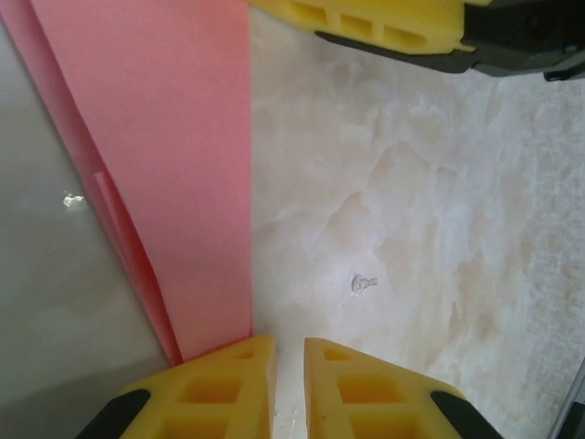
Which is at a greater distance from the camera, the point at column 327, row 386 or the point at column 413, row 288?
Answer: the point at column 413, row 288
Which is at a greater distance from the camera, the point at column 253, row 338 or the point at column 536, row 274?
Answer: the point at column 536, row 274
Which is at a greater distance from the camera, the point at column 375, row 168 or the point at column 75, row 268?
Answer: the point at column 375, row 168
Could you estimate how far the point at column 287, row 422 is from the camera in centimeters?
Answer: around 10.3 centimetres
